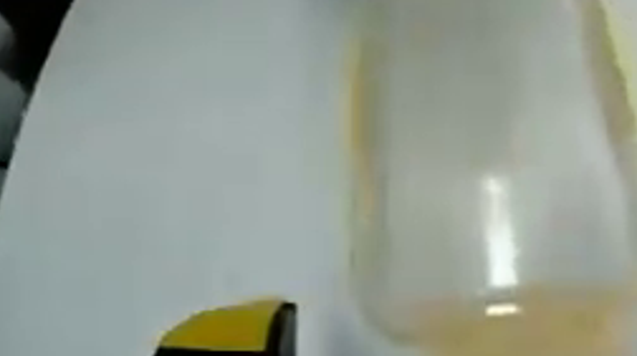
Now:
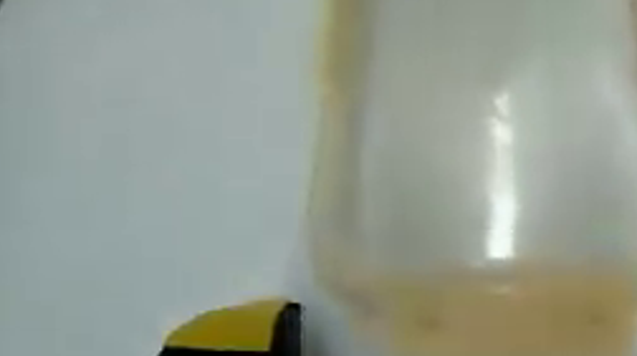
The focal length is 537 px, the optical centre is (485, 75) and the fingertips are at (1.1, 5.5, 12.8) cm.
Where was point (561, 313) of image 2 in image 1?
[557, 327]
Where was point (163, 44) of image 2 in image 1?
[195, 133]
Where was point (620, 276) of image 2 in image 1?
[603, 295]
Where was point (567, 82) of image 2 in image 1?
[545, 137]
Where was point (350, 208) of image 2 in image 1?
[381, 259]
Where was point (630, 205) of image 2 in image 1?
[608, 239]
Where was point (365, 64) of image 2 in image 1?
[386, 137]
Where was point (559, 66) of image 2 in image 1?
[537, 125]
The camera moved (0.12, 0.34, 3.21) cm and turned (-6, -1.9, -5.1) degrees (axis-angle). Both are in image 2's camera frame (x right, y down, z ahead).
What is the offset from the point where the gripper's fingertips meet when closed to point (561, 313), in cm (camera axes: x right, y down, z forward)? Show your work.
In image 1: (557, 327)
Lens distortion: too large to triangulate
Depth ~ 13.2 cm
Right of the camera ~ 2.0 cm
Down from the camera ~ 6.3 cm
Offset = (right, down, depth) - fingertips = (2.0, 6.3, 13.2) - (1.1, 5.5, 12.8) = (0.9, 0.8, 0.4) cm
Between the fingers? yes
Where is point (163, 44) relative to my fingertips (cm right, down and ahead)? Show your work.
In image 1: (195, 133)
Lens distortion: too large to triangulate
Depth ~ 17.7 cm
Right of the camera ~ -12.2 cm
Down from the camera ~ -1.2 cm
Offset = (right, down, depth) - fingertips = (-12.2, -1.2, 17.7) - (1.1, 5.5, 12.8) = (-13.3, -6.7, 4.9) cm
Between the fingers? no
